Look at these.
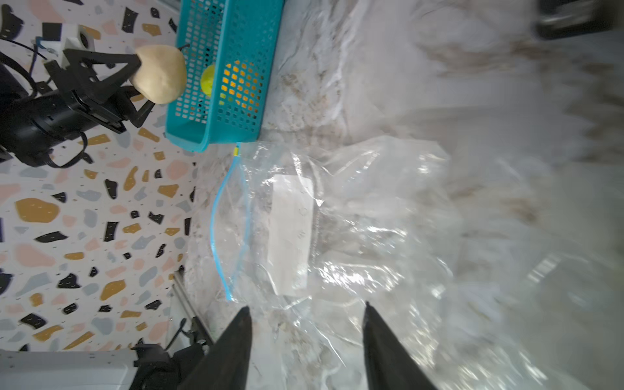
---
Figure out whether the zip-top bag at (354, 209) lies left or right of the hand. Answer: right
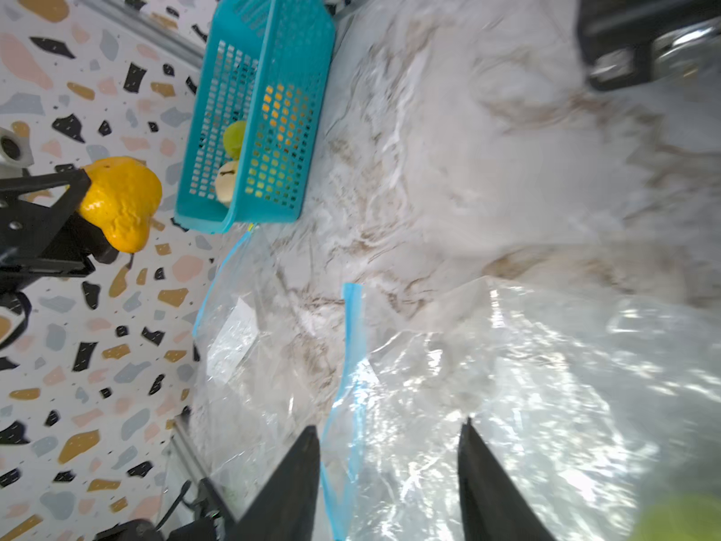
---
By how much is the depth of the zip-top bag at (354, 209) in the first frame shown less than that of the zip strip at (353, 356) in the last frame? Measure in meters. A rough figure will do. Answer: 0.08 m
